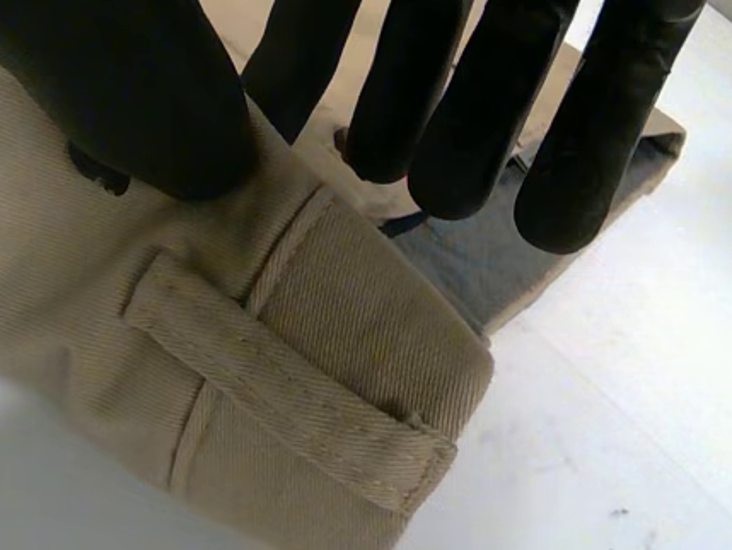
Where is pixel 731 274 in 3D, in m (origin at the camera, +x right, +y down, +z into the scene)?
(0.164, -0.001, 0.304)

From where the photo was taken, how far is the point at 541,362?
215 mm

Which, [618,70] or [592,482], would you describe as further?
[592,482]

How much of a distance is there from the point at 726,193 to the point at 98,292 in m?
0.34

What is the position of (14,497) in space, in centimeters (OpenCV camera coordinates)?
(-6.9, 4.4, 13.3)

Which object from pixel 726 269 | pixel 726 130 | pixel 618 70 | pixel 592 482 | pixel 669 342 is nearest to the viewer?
pixel 618 70

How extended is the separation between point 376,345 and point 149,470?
5.2 centimetres

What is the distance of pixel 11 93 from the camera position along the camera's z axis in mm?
115

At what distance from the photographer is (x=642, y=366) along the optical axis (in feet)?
0.78

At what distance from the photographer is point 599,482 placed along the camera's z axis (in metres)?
0.20

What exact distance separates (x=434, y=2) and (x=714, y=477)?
0.583 ft

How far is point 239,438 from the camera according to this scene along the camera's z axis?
0.414 feet

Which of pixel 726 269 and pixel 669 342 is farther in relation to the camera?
pixel 726 269

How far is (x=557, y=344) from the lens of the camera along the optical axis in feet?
0.74

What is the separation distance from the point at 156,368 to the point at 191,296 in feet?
0.05

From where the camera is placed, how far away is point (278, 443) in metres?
0.12

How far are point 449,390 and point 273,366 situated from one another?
0.03 meters

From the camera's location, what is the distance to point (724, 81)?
0.48 metres

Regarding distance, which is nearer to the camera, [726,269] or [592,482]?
[592,482]

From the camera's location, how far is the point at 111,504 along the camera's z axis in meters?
0.14

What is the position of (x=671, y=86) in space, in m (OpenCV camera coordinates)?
(0.193, -0.119, 0.419)

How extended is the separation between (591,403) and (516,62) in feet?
0.43

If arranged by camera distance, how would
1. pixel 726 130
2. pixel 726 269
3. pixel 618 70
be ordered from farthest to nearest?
pixel 726 130, pixel 726 269, pixel 618 70
